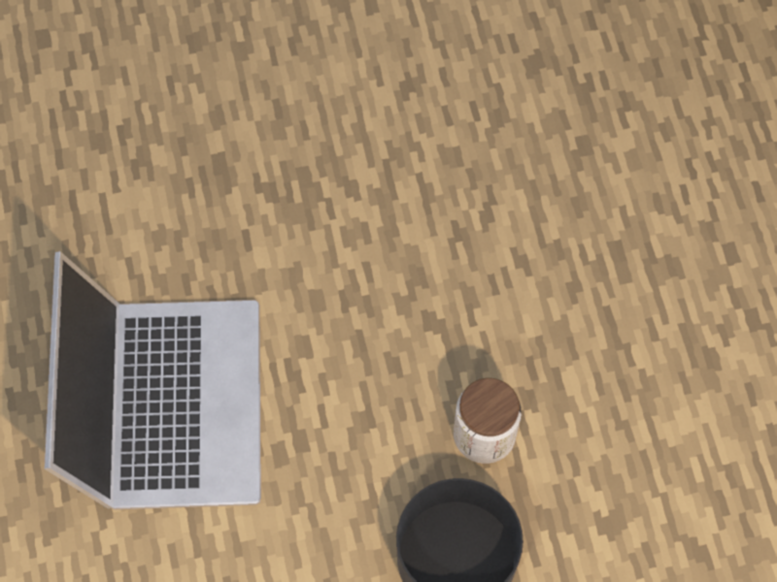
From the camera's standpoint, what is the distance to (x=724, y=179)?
258.7 cm

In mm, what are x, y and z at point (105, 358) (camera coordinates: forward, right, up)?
(2404, -403, -96)

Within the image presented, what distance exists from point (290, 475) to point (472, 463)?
0.846 ft

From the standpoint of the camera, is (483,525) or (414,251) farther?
(414,251)

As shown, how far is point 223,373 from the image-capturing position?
2.437m

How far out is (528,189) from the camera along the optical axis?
257.8cm

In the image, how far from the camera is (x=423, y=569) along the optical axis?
2329mm

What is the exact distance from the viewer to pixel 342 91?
264.6 cm

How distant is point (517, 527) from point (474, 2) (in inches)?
35.38

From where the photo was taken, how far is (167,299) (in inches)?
98.33

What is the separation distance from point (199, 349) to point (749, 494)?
811 mm

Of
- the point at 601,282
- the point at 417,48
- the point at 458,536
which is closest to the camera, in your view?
the point at 458,536

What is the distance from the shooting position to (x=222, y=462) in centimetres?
238.2

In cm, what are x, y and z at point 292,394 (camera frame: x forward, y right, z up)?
(243.8, -13.8, -14.9)

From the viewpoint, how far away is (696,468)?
239.7 centimetres

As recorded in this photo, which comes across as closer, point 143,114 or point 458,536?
point 458,536

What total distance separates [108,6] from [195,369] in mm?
653
